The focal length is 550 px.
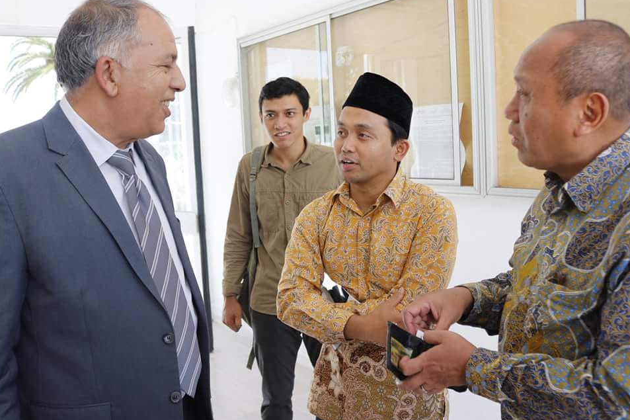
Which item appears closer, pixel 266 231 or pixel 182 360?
pixel 182 360

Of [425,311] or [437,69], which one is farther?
[437,69]

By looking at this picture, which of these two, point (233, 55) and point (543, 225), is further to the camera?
point (233, 55)

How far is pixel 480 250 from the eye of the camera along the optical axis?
114 inches

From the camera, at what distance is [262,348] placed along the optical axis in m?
2.65

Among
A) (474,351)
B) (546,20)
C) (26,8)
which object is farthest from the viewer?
(26,8)

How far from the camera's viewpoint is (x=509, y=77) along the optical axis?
2.59 m

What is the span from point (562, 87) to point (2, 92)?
475 centimetres

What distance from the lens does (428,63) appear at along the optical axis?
2978mm

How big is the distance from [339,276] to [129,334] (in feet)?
2.15

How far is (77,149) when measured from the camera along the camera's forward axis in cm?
133

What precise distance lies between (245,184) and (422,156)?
1.03 m

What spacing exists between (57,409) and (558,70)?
1307 millimetres

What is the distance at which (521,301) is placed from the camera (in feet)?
3.80

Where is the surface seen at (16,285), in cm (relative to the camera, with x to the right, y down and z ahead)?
(-65, 16, 119)

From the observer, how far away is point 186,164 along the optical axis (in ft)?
17.0

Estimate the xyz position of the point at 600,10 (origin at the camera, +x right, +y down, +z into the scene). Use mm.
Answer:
(1148, -800, 2205)

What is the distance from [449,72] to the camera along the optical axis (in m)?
2.87

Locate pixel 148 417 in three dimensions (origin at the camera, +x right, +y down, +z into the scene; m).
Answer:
(-0.41, 0.51, 1.36)

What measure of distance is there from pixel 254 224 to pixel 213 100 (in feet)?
9.63

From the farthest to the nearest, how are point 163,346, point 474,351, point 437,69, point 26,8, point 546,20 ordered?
point 26,8 > point 437,69 > point 546,20 > point 163,346 > point 474,351

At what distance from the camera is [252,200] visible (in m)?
2.71

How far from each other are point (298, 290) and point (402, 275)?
1.05 ft
